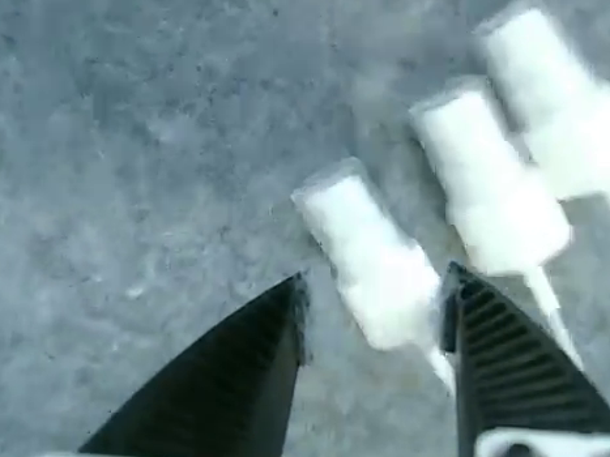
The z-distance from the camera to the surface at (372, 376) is 0.159 m.
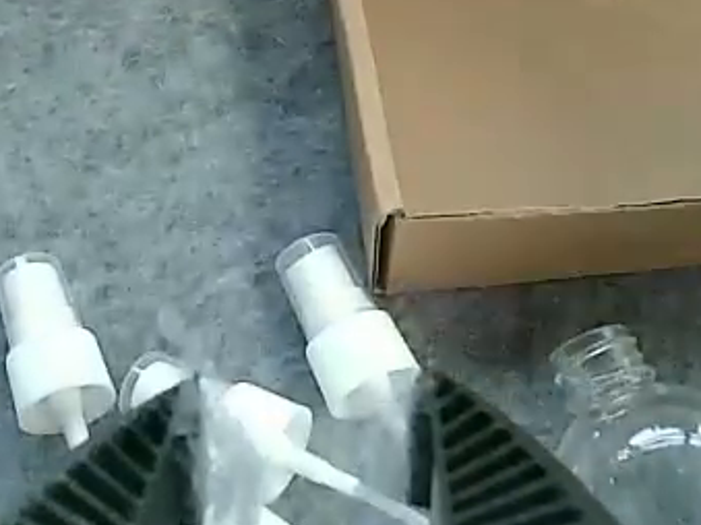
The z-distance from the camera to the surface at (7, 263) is 0.223 m.
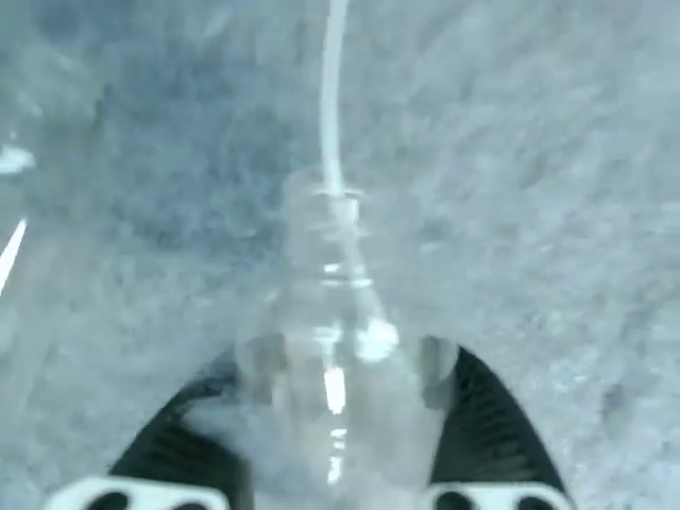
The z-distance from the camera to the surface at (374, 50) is 0.126 m.
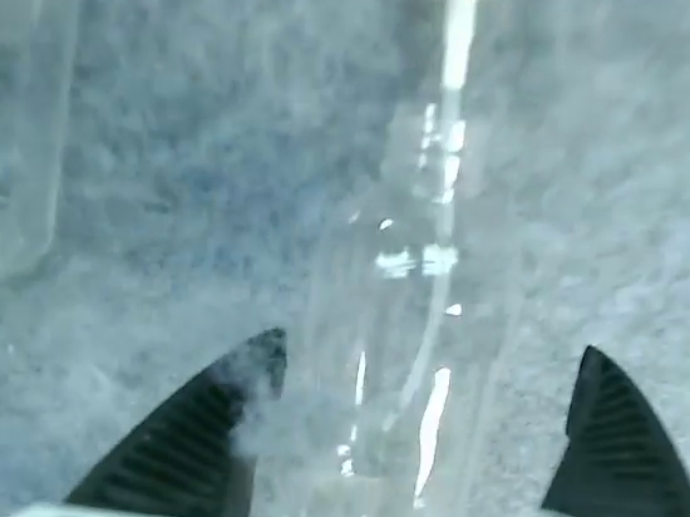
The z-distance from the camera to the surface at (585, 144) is 0.122 m.
